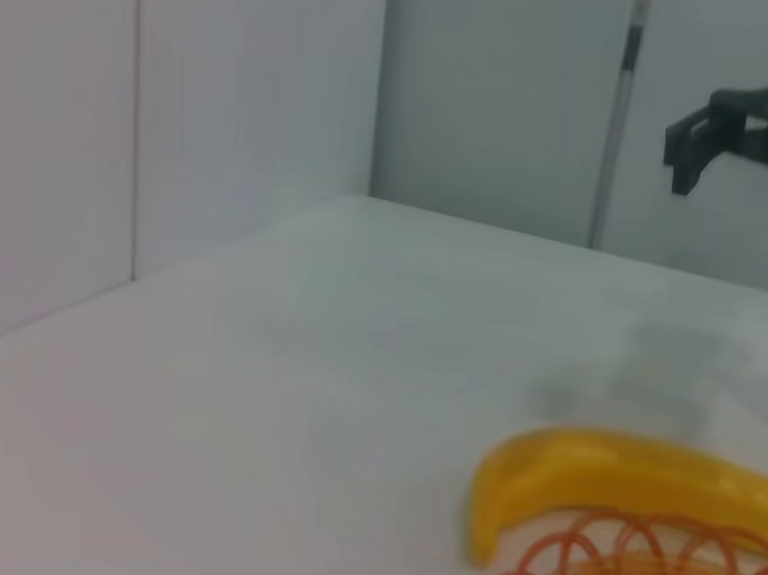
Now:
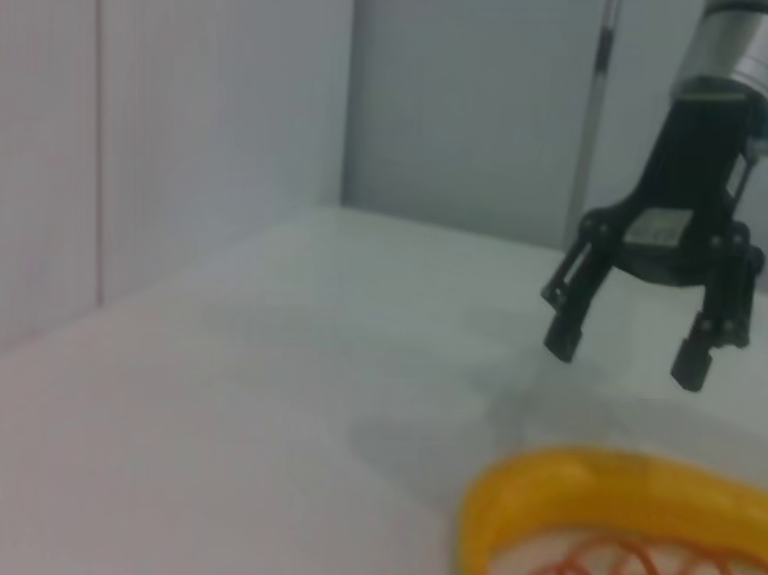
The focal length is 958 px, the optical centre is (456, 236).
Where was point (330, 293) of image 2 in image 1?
[354, 279]
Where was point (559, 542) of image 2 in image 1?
[565, 518]
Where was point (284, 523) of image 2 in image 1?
[300, 490]
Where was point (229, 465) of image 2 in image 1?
[249, 434]
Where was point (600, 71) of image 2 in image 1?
[627, 69]
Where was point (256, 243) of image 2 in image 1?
[283, 229]
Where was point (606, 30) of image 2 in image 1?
[634, 28]
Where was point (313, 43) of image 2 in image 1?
[345, 35]
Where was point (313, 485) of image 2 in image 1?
[329, 457]
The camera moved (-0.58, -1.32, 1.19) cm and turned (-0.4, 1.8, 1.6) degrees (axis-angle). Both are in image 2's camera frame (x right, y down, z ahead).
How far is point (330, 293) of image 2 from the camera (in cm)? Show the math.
Same point in image 1: (354, 279)
Lens distortion: small
Corrected for the turn = (354, 279) rotated by (0.4, -1.8, -1.6) degrees = (325, 276)
Shift in y = 276 − 293 = -17 px
Pixels from centre = 276 − 236 = 40 px
Depth = (focal length × move down − pixels from centre × move ahead) / shift = (958 × (-1.32) − 40 × 1.19) / (-17) = (-1264.56 − 47.6) / (-17) = -1312.16 / (-17) = 77.2 cm
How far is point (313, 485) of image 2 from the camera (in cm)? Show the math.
Same point in image 1: (329, 457)
Lens distortion: small
Corrected for the turn = (329, 457) rotated by (0.4, -1.8, -1.6) degrees = (305, 455)
Shift in y = 455 − 485 = -30 px
Pixels from centre = 455 − 236 = 219 px
Depth = (focal length × move down − pixels from centre × move ahead) / shift = (958 × (-1.32) − 219 × 1.19) / (-30) = (-1264.56 − 260.61) / (-30) = -1525.17 / (-30) = 50.8 cm
